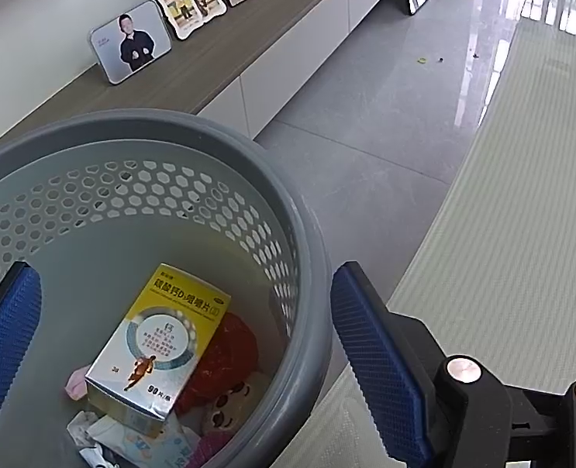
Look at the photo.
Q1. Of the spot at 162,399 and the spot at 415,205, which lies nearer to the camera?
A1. the spot at 162,399

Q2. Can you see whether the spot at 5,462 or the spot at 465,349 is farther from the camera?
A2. the spot at 5,462

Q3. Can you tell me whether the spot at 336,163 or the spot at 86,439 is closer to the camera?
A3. the spot at 86,439

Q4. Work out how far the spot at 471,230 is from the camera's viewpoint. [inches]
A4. roughly 7.5 inches

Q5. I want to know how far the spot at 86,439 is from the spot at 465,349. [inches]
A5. roughly 13.6 inches

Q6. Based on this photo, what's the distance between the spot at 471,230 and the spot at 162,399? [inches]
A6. roughly 8.7 inches

